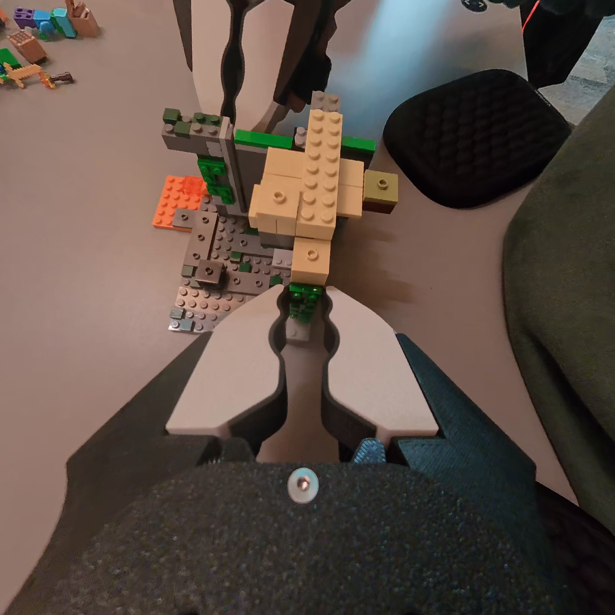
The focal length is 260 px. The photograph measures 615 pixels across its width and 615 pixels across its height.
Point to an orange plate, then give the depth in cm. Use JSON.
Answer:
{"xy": [173, 203], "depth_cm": 20.8}

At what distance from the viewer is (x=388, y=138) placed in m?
0.245

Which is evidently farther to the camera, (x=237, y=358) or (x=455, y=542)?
(x=237, y=358)

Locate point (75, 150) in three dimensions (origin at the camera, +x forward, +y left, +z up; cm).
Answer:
(21.8, 19.6, 13.2)

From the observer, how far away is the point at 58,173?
21.0 centimetres

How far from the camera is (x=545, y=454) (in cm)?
18.0

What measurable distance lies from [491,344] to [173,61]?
396 millimetres

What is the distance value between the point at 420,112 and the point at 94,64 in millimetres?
314

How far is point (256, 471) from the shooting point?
5.1 cm

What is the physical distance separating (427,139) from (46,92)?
1.137ft

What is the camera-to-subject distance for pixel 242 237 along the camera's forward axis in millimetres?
207

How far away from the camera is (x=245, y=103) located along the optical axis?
16.0cm

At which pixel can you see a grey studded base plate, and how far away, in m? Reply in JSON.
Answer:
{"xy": [213, 299], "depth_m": 0.191}

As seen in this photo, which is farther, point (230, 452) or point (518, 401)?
point (518, 401)

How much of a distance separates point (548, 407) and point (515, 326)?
0.059m

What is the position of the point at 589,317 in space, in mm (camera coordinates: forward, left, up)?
(158, -172, -6)

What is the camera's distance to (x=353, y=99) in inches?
10.52

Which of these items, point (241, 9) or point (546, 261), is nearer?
point (241, 9)

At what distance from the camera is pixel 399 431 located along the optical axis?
0.063m
